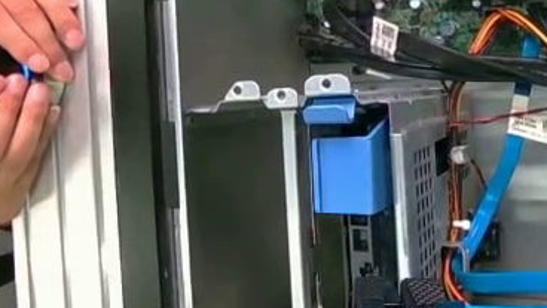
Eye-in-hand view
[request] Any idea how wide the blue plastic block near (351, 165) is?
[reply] 27 mm
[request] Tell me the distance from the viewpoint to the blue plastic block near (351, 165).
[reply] 202 mm
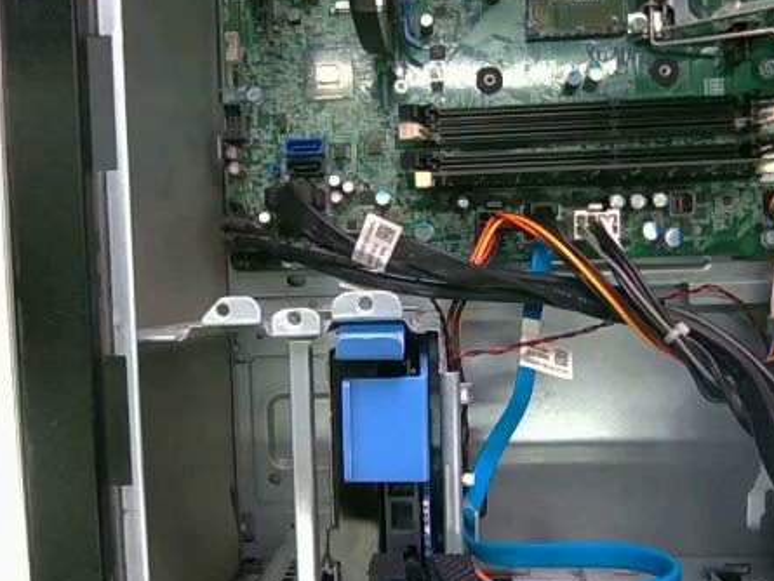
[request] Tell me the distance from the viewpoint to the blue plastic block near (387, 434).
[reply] 173 mm
